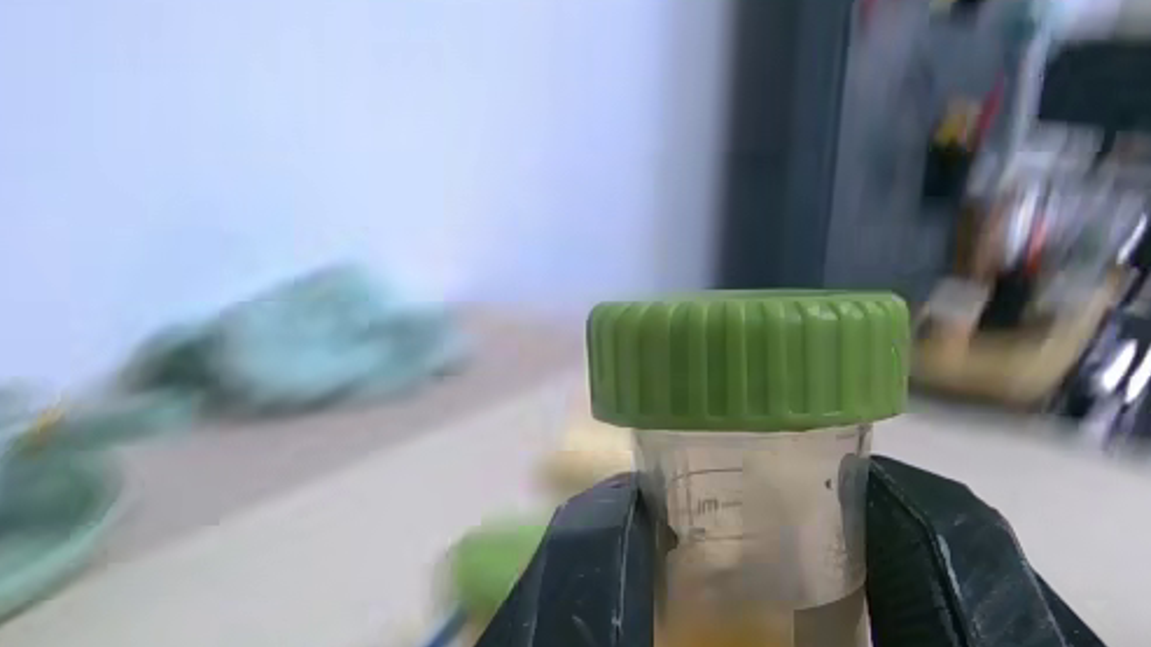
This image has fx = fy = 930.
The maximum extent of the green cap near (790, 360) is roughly 1.2 inches.
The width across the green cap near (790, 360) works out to 0.5 inches.
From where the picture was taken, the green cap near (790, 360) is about 3.2 inches away.
